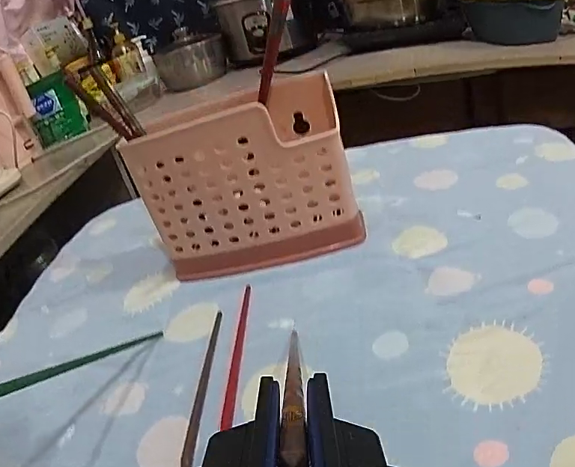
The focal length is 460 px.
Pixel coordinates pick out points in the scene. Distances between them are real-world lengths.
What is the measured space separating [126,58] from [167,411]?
47.19 inches

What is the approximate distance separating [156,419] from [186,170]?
0.20 m

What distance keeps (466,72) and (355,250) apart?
624 mm

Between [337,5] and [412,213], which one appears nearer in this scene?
[412,213]

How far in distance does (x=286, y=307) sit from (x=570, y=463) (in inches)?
9.32

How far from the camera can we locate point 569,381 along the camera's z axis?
0.742ft

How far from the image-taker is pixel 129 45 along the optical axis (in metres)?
1.25

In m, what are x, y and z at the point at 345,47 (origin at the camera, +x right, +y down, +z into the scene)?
(0.130, -0.428, 1.000)

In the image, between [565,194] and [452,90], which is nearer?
[565,194]

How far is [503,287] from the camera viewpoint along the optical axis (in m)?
0.31

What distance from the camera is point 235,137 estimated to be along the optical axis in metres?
0.36

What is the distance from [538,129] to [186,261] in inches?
17.79

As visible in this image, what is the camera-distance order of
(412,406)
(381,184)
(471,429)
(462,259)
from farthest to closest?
(381,184) > (462,259) > (412,406) > (471,429)

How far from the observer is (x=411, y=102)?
90.2 centimetres

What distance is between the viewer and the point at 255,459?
7.9 centimetres

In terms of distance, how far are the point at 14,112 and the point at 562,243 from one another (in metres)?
0.98

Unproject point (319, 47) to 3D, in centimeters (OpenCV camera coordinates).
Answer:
(8.1, -49.2, 115.4)

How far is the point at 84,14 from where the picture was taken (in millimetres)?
1353

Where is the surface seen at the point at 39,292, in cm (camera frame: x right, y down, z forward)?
(-30.7, 6.7, 51.2)

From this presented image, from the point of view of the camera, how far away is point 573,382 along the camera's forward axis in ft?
0.74

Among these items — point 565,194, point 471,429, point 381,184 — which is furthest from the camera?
point 381,184

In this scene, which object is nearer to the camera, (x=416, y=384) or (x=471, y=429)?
(x=471, y=429)

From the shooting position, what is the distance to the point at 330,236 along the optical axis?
41.0cm
